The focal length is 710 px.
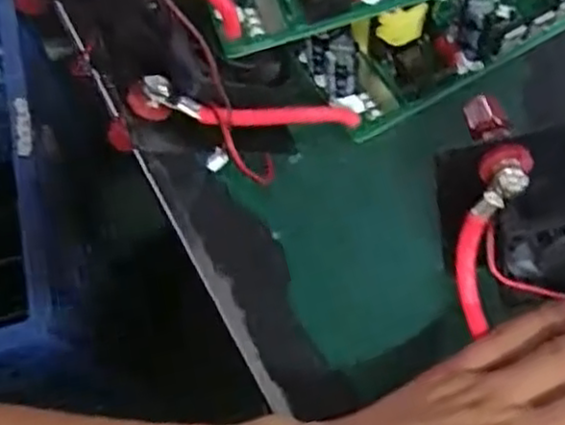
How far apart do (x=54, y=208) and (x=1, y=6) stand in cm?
34.3

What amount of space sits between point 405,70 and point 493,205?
137 millimetres

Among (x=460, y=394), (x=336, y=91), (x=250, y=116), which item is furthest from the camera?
(x=336, y=91)

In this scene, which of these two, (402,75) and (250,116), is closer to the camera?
(250,116)

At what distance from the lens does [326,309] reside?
33.7cm

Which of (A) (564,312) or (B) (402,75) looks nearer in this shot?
(A) (564,312)

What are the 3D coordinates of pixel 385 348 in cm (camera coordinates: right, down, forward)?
(4.8, 6.2, 32.9)

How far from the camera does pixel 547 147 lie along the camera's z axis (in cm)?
25.3

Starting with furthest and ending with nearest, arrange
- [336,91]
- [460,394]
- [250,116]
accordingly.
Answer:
[336,91]
[250,116]
[460,394]

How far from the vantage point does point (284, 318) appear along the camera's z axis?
33.3 cm

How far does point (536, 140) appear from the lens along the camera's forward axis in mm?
251

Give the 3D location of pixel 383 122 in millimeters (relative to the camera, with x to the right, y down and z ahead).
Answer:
(54, -48, 368)

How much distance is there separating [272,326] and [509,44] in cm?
19.2

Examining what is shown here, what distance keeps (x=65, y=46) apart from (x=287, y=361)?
30.44 inches

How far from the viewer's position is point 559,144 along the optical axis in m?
0.252

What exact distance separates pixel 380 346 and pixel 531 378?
0.259ft

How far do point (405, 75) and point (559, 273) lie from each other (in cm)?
14.3

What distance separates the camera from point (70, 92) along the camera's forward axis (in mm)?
1101

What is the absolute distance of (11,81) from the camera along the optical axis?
1.061 meters

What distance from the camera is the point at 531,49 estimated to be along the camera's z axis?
1.256 ft

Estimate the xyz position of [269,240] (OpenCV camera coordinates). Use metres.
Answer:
(-0.005, 0.013, 0.348)

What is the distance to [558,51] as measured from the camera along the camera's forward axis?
378 mm

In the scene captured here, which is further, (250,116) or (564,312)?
(250,116)
